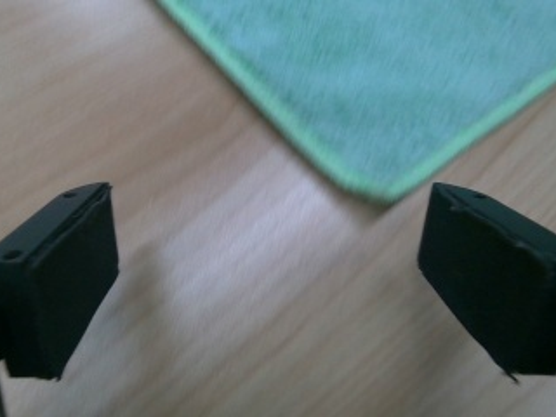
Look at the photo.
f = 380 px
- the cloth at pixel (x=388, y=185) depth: 5 inches
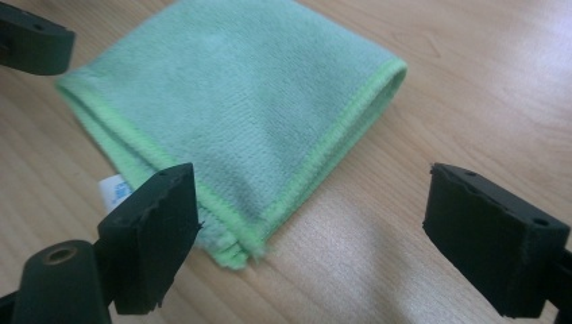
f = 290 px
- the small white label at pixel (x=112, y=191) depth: 5 inches
